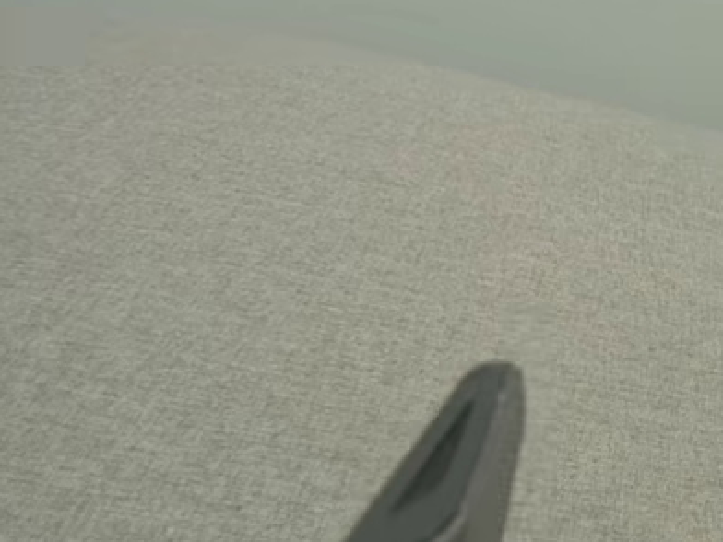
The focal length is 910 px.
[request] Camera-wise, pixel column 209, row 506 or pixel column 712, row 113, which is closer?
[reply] pixel column 209, row 506
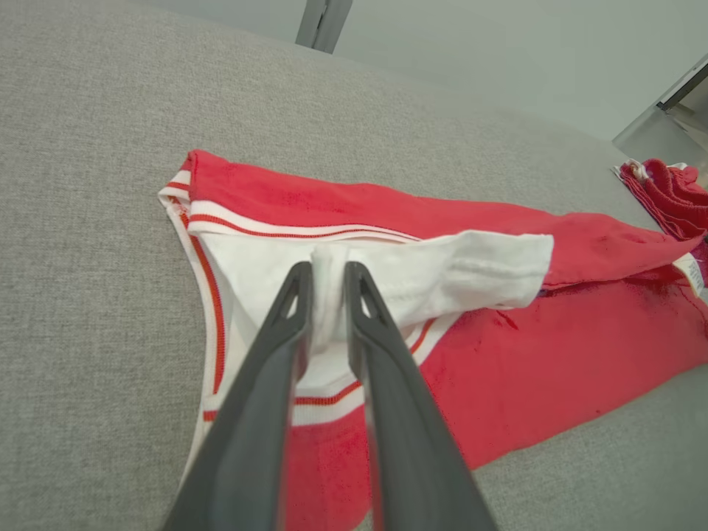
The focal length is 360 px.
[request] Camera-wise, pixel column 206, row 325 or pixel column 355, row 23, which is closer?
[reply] pixel column 206, row 325
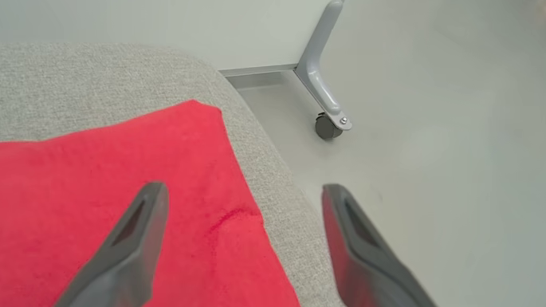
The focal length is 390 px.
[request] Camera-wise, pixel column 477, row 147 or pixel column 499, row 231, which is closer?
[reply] pixel column 499, row 231
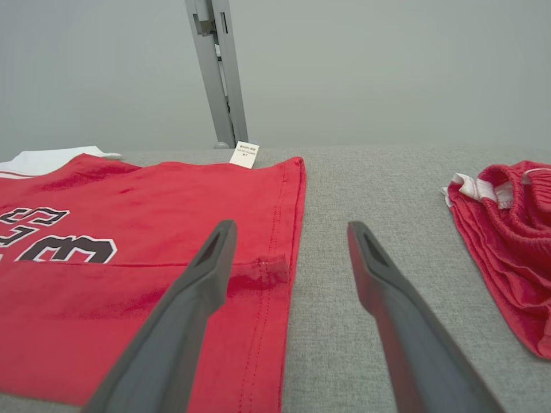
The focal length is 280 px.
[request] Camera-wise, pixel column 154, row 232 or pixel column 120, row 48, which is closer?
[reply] pixel column 154, row 232
